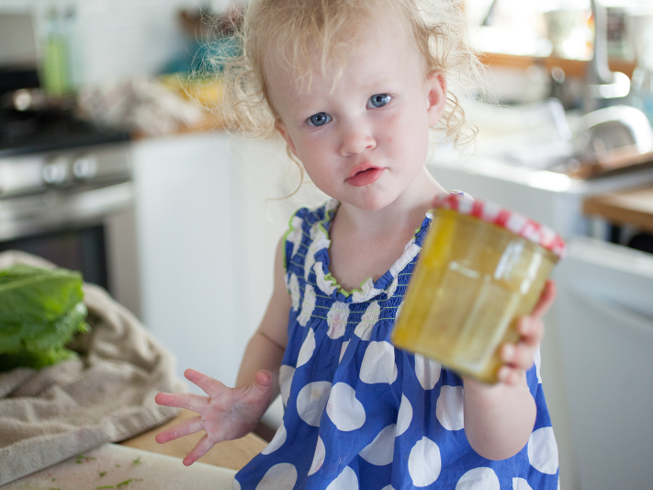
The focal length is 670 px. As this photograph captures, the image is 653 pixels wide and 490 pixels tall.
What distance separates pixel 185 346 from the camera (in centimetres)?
246

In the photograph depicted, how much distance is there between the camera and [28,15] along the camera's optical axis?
246 cm

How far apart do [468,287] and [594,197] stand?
3.46 ft

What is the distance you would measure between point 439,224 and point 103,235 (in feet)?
6.23

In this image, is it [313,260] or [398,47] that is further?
[313,260]

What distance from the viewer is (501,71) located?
2.58 m

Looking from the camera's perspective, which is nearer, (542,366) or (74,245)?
(542,366)

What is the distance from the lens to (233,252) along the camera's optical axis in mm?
2513

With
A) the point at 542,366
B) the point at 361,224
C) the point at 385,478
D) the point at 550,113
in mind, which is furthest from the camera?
the point at 550,113

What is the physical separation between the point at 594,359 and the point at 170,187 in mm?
1503

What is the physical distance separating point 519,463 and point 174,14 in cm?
264

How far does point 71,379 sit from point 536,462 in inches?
22.5

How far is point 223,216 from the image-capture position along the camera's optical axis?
2.44 metres

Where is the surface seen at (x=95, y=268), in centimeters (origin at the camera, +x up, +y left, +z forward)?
(-8, 78, 223)

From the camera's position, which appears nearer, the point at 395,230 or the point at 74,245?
the point at 395,230

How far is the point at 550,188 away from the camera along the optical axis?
4.77 ft

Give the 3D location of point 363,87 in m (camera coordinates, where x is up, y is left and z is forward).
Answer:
(0.16, -0.04, 0.68)

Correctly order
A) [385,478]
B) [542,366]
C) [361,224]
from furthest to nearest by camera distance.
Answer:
[542,366] > [361,224] > [385,478]

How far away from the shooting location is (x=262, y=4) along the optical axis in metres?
0.77

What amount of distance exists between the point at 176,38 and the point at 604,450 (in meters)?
2.38

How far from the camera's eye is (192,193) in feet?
7.70

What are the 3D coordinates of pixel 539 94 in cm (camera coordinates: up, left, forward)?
(52, -74, 234)

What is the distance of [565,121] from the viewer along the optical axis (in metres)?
2.05
